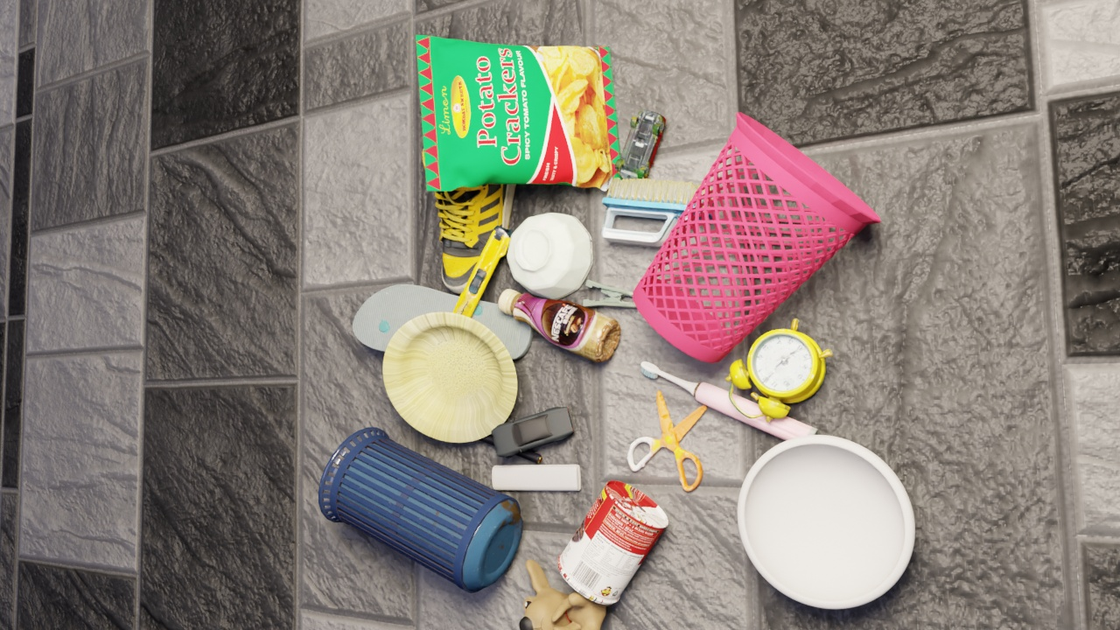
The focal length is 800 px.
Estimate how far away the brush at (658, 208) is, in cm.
97.3
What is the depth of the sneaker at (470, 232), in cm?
107.4
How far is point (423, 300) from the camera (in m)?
1.10
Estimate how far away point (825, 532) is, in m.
0.82
